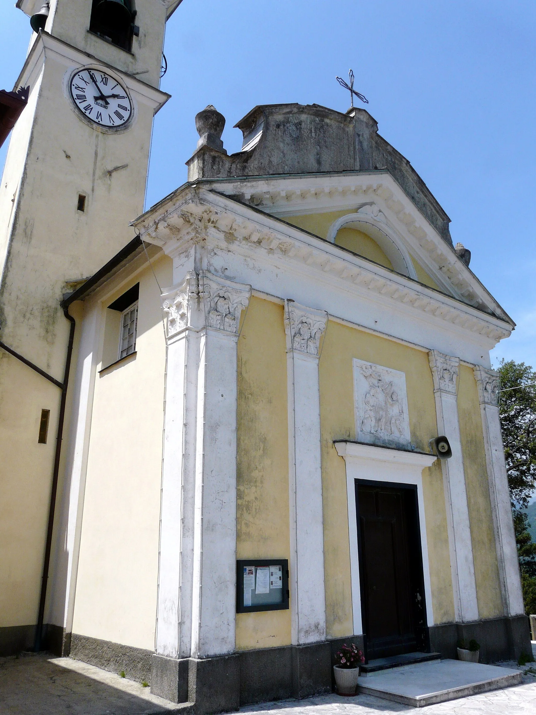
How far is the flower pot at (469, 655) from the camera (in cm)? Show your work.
Endpoints: (457, 654), (479, 656)
Actual size ≈ 34.9 cm
Apparent size = √((479 - 457)² + (656 - 654)²) = 22 px
Focal length ≈ 580 px
Depth = focal length · actual size / apparent size = 580 · 34.9 / 22 = 920.1 cm
